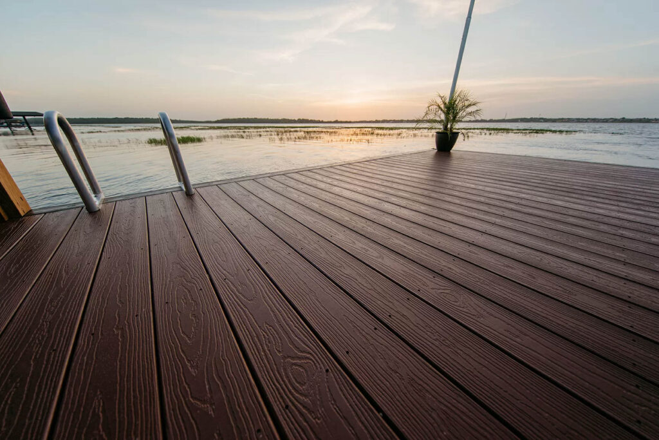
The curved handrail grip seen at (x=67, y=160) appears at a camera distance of 110.7 centimeters.
